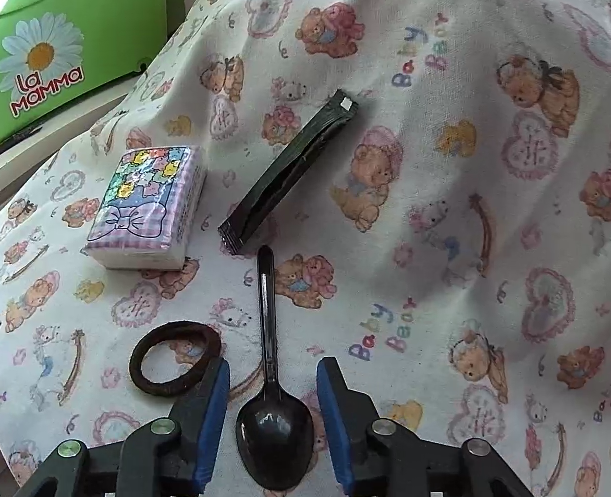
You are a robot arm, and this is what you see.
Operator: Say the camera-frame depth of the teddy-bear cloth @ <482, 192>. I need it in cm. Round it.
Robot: The depth is 12 centimeters.
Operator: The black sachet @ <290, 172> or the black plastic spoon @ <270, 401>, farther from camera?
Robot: It's the black sachet.
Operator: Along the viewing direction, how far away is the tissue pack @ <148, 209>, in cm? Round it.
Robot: About 15 centimeters.
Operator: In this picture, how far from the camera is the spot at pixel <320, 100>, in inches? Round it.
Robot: 6 inches from the camera.
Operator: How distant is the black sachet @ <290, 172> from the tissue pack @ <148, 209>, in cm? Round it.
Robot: Straight line: 7 centimeters.
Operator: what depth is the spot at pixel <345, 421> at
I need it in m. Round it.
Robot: That's 0.08 meters.
